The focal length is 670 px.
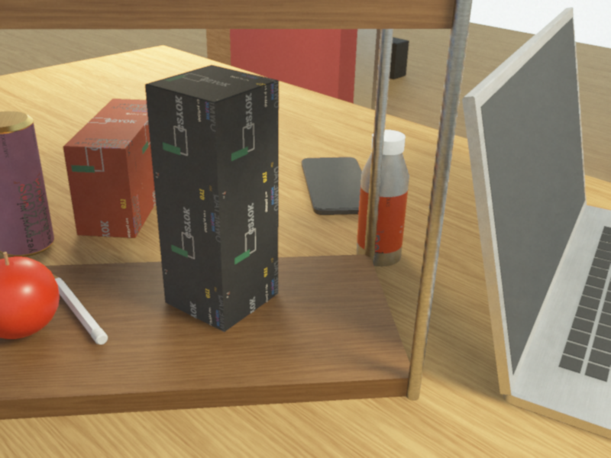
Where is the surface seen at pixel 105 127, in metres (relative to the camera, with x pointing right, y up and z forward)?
(-0.208, 0.106, 0.702)

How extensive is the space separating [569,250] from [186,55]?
36.61 inches

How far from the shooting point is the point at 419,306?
45.8 cm

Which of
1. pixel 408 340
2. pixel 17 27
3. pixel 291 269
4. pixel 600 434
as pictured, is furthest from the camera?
pixel 291 269

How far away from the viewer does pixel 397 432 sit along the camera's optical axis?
468 millimetres

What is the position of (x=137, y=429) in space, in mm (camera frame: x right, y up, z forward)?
(-116, -138, 465)

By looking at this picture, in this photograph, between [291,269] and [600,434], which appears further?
[291,269]

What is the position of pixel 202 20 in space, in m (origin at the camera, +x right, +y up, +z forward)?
(-0.054, 0.110, 0.356)

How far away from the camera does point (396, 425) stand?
474 mm

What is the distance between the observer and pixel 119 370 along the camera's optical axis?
49.1 centimetres

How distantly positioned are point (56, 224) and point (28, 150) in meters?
0.122

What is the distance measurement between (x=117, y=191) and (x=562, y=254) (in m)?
0.439

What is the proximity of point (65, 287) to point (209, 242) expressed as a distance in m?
0.153

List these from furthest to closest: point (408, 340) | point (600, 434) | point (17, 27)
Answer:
point (408, 340) → point (600, 434) → point (17, 27)

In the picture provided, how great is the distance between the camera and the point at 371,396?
0.496m

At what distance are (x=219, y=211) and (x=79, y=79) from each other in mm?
833

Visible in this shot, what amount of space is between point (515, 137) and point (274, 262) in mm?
214

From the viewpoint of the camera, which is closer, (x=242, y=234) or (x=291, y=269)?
(x=242, y=234)

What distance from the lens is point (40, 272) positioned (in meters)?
0.509

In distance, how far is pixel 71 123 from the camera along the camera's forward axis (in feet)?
3.273

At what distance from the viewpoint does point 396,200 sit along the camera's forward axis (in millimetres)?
628

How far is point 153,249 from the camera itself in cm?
67.9

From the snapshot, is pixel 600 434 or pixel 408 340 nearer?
pixel 600 434
